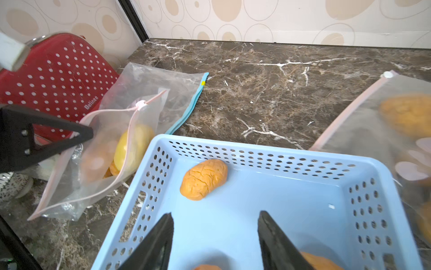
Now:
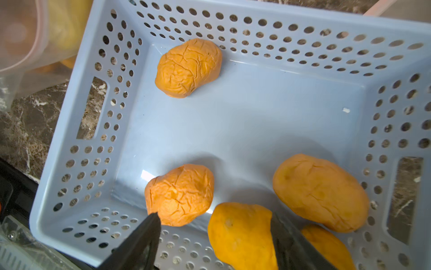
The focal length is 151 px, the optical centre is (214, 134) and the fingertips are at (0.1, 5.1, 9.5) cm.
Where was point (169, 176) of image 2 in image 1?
out of view
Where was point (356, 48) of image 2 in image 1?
[316, 165]
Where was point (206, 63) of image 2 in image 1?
[217, 176]
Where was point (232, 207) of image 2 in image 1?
out of view
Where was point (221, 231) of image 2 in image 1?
out of view
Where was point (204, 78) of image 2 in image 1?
[215, 186]
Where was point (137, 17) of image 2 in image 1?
[172, 148]
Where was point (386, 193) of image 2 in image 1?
out of view
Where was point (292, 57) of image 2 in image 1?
[277, 168]
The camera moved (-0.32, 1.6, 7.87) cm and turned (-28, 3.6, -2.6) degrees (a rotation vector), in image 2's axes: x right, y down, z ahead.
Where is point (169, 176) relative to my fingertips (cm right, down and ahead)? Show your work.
Same point in image 1: out of view, so can't triangulate
Depth ≈ 17.2 cm
Right of the camera ≈ -5.2 cm
Down from the camera ≈ 4.4 cm
Offset = (right, down, depth) - fingertips = (-5.2, 4.4, 17.2) - (0.1, 5.1, 9.5) = (-5.3, -0.7, 7.7) cm
Between the fingers? no
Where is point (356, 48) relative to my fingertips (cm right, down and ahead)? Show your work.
Same point in image 1: (316, 165)
Lens distortion: small
Corrected for the turn = (316, 165) rotated by (28, -3.6, 2.6) degrees = (304, 94)
Disparity in x = 304 - 356 = -52 px
Pixels from centre = 304 - 214 = 90 px
Depth = (focal length × move right - pixels from centre × move ahead) / disparity = (151 × (-0.32) - 90 × 7.87) / (-52) = (-48.32 - 708.3) / (-52) = -756.62 / (-52) = 14.6 cm
Right of the camera ≈ 13.8 cm
Down from the camera ≈ -7.8 cm
Offset = (right, down, depth) - fingertips = (13.8, -7.8, 14.6) - (0.1, 5.1, 9.5) = (13.7, -12.9, 5.1) cm
Between the fingers? no
